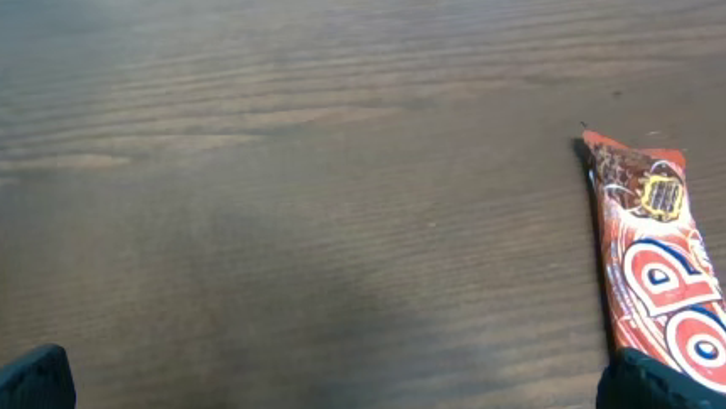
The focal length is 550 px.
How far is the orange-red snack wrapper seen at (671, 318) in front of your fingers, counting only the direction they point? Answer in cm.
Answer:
10 cm ahead.
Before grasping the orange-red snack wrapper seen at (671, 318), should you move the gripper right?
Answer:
yes
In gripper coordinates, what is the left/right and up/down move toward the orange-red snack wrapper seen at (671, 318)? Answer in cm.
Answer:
It's 13 cm to the right and 7 cm down.
